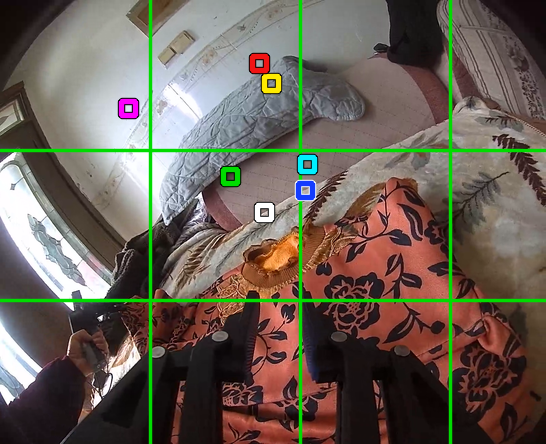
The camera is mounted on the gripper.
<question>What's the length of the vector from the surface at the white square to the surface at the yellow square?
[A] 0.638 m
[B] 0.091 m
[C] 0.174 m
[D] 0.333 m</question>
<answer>D</answer>
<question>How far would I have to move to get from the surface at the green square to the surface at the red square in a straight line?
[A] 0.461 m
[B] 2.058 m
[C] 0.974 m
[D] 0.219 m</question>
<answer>A</answer>
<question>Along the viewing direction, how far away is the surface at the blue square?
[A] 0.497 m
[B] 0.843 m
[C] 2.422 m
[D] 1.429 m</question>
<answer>A</answer>
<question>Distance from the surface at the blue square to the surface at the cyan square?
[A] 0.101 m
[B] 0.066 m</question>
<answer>B</answer>
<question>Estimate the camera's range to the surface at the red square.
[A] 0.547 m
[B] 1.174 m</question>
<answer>A</answer>
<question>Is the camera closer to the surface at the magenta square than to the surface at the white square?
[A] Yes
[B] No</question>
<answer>B</answer>
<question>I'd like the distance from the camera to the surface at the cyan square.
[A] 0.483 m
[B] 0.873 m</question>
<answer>A</answer>
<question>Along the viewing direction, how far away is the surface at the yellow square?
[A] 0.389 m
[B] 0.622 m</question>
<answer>A</answer>
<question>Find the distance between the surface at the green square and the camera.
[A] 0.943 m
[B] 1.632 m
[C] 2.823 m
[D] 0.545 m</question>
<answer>D</answer>
